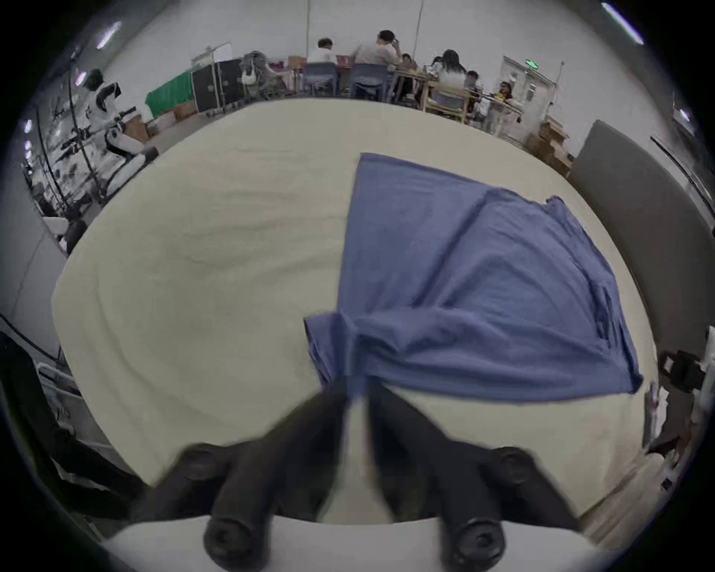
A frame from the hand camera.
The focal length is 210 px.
Measured from the camera, pixel <433, 163> is 400 millimeters away.
Measured in 3D, the distance from pixel <489, 142> to pixel <509, 162> is 235 millimeters.
From the camera, pixel <486, 125> is more distant than pixel <482, 172> by 1933 millimeters.
Of pixel <489, 142> and pixel <380, 114>, the more remote from the camera is pixel <489, 142>.
